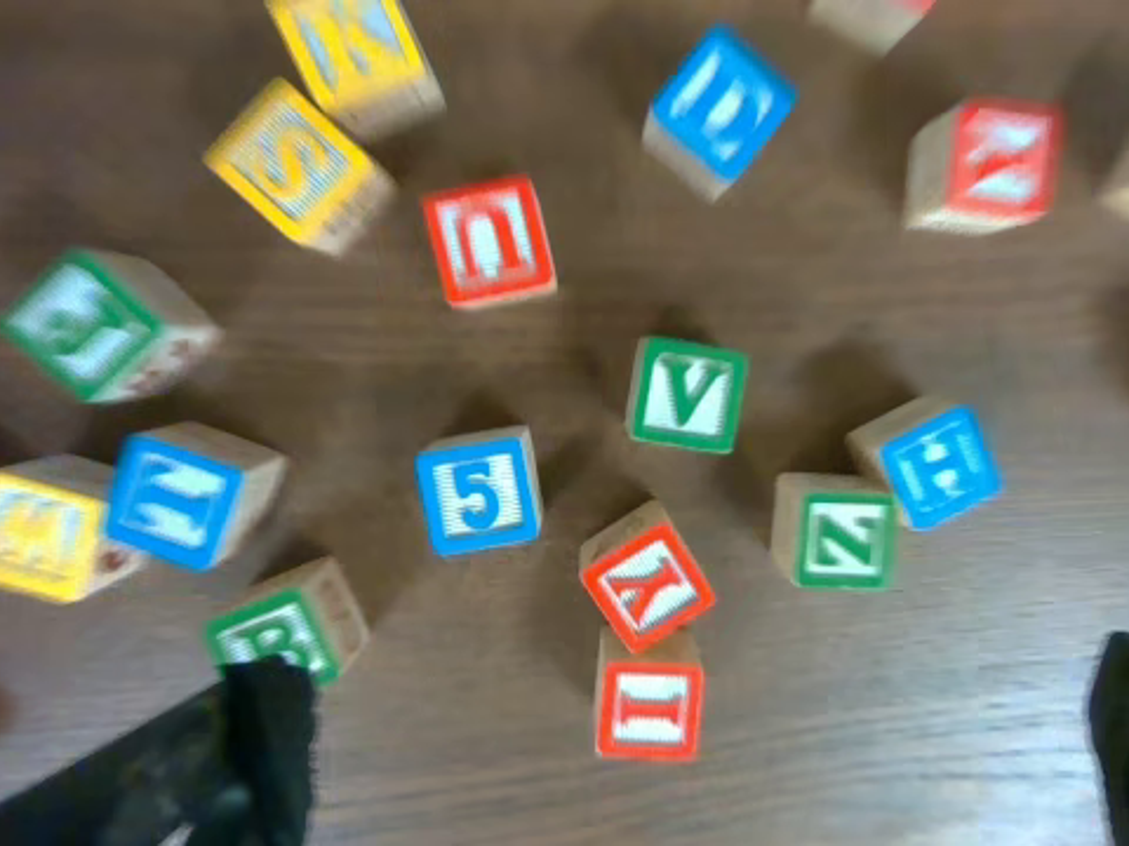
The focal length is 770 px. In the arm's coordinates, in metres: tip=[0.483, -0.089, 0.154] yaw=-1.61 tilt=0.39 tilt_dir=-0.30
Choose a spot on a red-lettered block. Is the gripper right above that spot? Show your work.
Red-lettered block: pixel (485, 231)
Where the gripper would land: (625, 487)
Error right in the picture ≈ -0.040 m
Error up in the picture ≈ 0.077 m
Picture right, in the arm's axes = (cos(yaw), sin(yaw)) = (cos(-1.61), sin(-1.61)) = (-0.039, -0.999)
Picture up, in the arm's axes = (-sin(yaw), cos(yaw)) = (0.999, -0.039)
Move = error right × picture right + error up × picture up = -0.040 × (-0.039, -0.999) + 0.077 × (0.999, -0.039) = (0.078, 0.037) m
Goal = tip + move = (0.483, -0.089) + (0.078, 0.037) = (0.561, -0.052) m
Length of the move = √(0.078² + 0.037²) = 0.086 m
Lined up (within 0.02 m)? 0.086 ≥ 0.02, so no
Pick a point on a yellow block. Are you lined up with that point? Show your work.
Yellow block: pixel (31, 532)
Where the gripper would land: (625, 487)
Error right in the picture ≈ -0.164 m
Error up in the picture ≈ -0.006 m
Picture right, in the arm's axes = (cos(yaw), sin(yaw)) = (cos(-1.61), sin(-1.61)) = (-0.039, -0.999)
Picture up, in the arm's axes = (-sin(yaw), cos(yaw)) = (0.999, -0.039)
Move = error right × picture right + error up × picture up = -0.164 × (-0.039, -0.999) + (-0.006) × (0.999, -0.039) = (0.000, 0.164) m
Goal = tip + move = (0.483, -0.089) + (0.000, 0.164) = (0.483, 0.075) m
Length of the move = √(0.000² + 0.164²) = 0.164 m
Lined up (within 0.02 m)? 0.164 ≥ 0.02, so no
